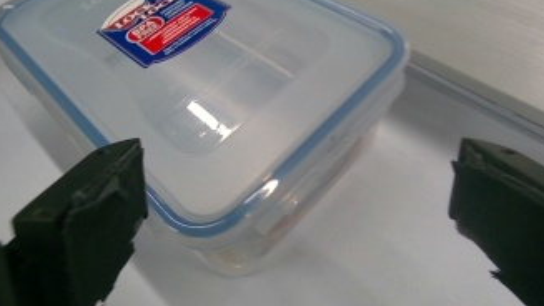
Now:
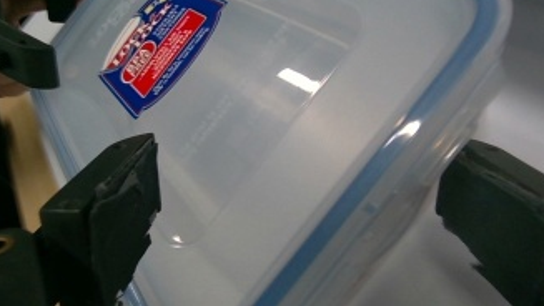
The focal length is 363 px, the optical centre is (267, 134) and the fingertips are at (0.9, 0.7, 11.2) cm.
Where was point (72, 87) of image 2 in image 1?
[54, 36]
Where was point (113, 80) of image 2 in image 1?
[117, 38]
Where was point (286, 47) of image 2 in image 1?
[275, 47]
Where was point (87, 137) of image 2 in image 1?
[76, 77]
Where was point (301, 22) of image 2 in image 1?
[287, 33]
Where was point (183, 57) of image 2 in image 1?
[193, 34]
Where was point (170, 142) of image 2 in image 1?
[184, 87]
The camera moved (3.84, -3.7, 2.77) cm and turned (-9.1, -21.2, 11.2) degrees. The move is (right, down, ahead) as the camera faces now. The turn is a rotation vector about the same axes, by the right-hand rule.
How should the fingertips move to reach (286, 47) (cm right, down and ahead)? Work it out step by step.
Same point in image 1: (275, 47)
Lens distortion: small
Without the rotation = (275, 47) rotated by (9.1, 21.2, -11.2) degrees = (395, -41)
Parallax in x = 395 − 286 = 109 px
Pixels from centre = 395 − 267 = 128 px
Depth = (focal length × move right − pixels from centre × move ahead) ÷ parallax = (363 × 3.84 − 128 × 2.77) ÷ 109 = (1393.92 − 354.56) ÷ 109 = 1039.36 ÷ 109 = 9.5 cm
Right of the camera = (x − centre x) × depth ÷ focal length = (286 − 267) × 9.5 ÷ 363 = 0.5 cm
Down from the camera = (y − centre y) × depth ÷ focal length = (47 − 134) × 9.5 ÷ 363 = -2.3 cm
From the fingertips = (right, down, depth) − fingertips = (0.5, -2.3, 9.5) − (0.9, 0.7, 11.2) = (-0.4, -3.0, -1.7) cm
Between the fingers? no
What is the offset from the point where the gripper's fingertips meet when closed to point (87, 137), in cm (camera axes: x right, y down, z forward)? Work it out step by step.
Same point in image 1: (76, 77)
Lens distortion: small
Without the rotation = (76, 77) rotated by (9.1, 21.2, -11.2) degrees = (210, 49)
Parallax in x = 210 − 87 = 123 px
Pixels from centre = 210 − 267 = -57 px
Depth = (focal length × move right − pixels from centre × move ahead) ÷ parallax = (363 × 3.84 − (-57) × 2.77) ÷ 123 = (1393.92 − (-157.89)) ÷ 123 = 1551.81 ÷ 123 = 12.6 cm
Right of the camera = (x − centre x) × depth ÷ focal length = (87 − 267) × 12.6 ÷ 363 = -6.2 cm
Down from the camera = (y − centre y) × depth ÷ focal length = (137 − 134) × 12.6 ÷ 363 = 0.1 cm
From the fingertips = (right, down, depth) − fingertips = (-6.2, 0.1, 12.6) − (0.9, 0.7, 11.2) = (-7.1, -0.6, 1.4) cm
Between the fingers? no
